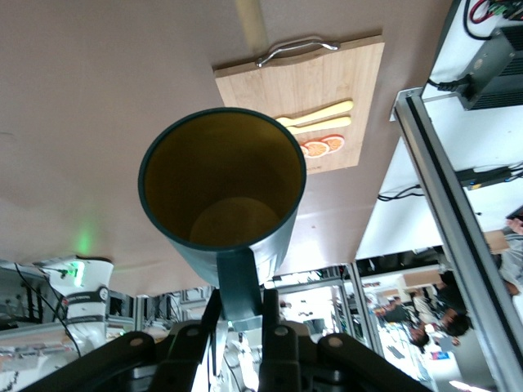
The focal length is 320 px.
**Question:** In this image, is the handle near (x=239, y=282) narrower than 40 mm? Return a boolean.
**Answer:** true

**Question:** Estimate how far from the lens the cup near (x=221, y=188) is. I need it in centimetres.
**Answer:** roughly 21.7 cm

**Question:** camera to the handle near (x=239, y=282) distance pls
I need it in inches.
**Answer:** roughly 5.2 in

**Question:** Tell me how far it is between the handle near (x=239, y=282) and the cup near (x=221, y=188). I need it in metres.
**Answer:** roughly 0.096 m

